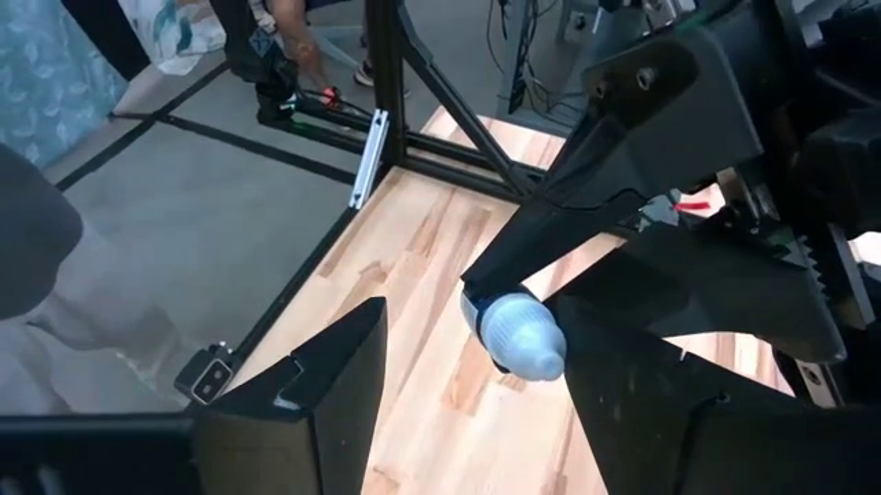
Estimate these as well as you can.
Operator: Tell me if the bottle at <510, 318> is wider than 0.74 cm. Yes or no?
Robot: Yes
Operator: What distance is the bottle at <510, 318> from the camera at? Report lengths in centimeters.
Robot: 10.8 cm or so.
